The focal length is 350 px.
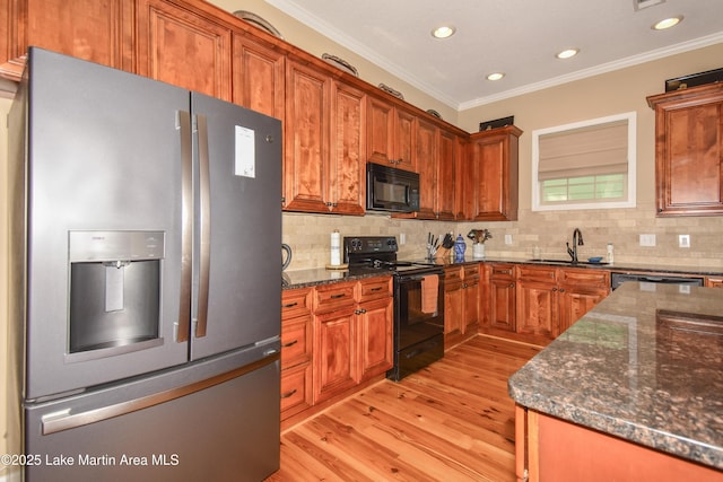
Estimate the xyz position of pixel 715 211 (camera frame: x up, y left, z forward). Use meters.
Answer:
(0.25, -3.00, 2.96)

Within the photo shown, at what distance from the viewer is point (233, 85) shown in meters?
2.08

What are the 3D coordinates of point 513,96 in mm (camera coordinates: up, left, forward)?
(1807, -1898, 4371)

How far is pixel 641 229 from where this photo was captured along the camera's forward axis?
3.54 m

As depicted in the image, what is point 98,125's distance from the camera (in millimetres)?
1174

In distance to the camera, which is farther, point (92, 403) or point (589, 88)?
point (589, 88)

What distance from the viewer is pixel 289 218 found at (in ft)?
9.19

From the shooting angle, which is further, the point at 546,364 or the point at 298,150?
the point at 298,150

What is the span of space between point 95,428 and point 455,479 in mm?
1566

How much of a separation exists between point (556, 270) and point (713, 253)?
1.32 metres

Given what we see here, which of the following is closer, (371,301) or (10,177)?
(10,177)

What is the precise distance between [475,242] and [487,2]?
2.71 metres

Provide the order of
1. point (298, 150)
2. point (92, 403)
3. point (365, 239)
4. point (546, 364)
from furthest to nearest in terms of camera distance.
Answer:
point (365, 239)
point (298, 150)
point (92, 403)
point (546, 364)

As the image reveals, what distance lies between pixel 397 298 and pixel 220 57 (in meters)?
2.03

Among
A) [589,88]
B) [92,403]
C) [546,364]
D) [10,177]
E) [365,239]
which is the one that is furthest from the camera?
[589,88]

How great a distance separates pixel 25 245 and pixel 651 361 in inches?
67.2

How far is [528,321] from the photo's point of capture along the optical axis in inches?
145

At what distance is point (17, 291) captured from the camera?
128cm

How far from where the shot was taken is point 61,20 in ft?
4.89

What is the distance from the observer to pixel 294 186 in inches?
95.5

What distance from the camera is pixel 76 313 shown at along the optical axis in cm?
118

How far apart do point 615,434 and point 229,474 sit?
156 centimetres

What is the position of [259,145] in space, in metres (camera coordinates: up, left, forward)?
(0.45, 0.48, 1.63)
